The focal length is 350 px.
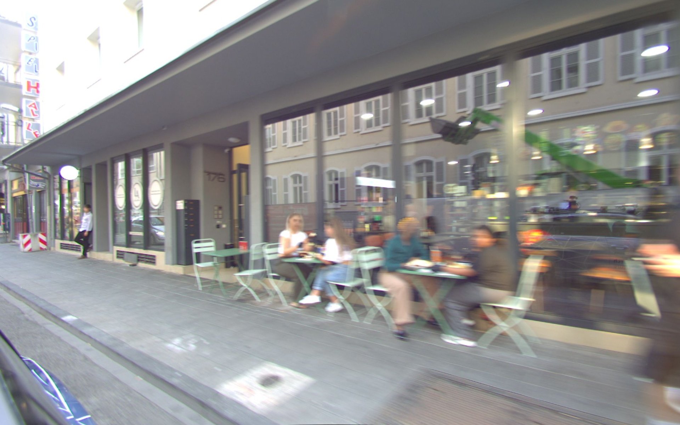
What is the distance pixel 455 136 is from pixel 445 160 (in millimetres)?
6502

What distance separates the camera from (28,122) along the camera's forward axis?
18.0m

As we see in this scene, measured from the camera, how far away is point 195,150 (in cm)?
879

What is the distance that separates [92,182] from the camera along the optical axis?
1290 centimetres

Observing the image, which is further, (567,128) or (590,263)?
(567,128)

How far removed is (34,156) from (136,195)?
5.93m

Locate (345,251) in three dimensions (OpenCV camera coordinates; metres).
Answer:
(0.14, 0.50, 4.47)

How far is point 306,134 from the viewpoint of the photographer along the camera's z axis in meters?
7.37

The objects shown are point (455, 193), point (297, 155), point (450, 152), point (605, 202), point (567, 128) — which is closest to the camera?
point (455, 193)

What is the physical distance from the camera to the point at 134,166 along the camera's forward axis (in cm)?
1146

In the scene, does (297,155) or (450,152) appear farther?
(450,152)

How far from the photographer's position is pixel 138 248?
388 inches

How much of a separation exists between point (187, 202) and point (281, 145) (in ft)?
10.4

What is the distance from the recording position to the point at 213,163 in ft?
29.0

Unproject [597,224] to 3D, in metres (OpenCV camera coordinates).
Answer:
(4.89, 0.24, 6.57)

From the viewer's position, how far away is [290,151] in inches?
276

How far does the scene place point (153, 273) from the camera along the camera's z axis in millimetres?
8669

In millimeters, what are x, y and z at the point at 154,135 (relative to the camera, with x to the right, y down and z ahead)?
(-4617, -1883, 9051)

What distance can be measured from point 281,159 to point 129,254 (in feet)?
24.8

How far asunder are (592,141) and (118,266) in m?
11.9

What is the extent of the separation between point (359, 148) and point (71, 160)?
1121 cm

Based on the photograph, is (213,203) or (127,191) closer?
(213,203)

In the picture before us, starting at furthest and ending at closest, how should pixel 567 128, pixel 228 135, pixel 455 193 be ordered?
pixel 567 128 > pixel 228 135 > pixel 455 193
